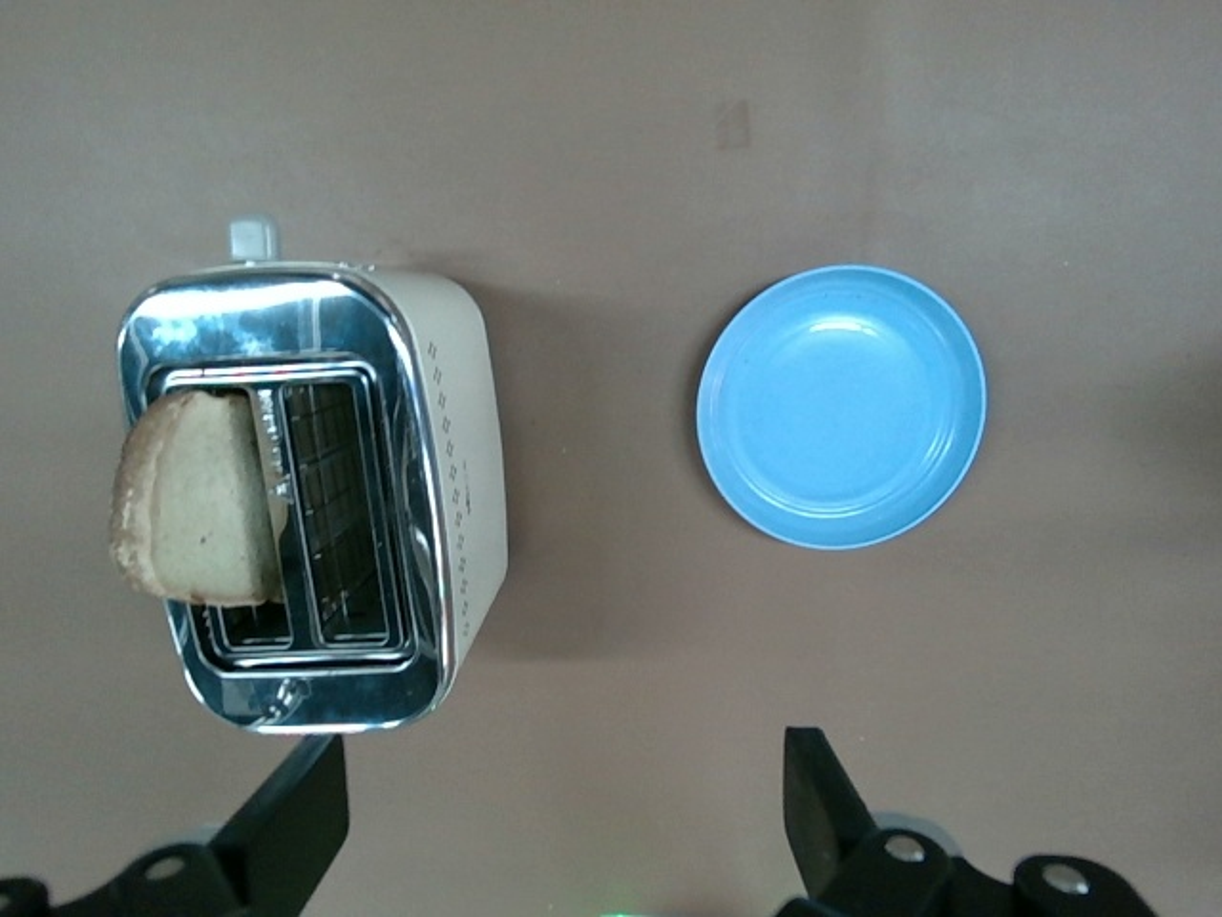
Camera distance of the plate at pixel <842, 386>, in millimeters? 521 mm
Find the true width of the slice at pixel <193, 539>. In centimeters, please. 7.4 cm
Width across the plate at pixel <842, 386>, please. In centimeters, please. 19.7 cm
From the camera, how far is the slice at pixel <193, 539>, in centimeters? 34.0 cm
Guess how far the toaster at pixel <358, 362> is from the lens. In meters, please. 0.350 m
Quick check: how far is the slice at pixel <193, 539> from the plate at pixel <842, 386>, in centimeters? 40.8 cm
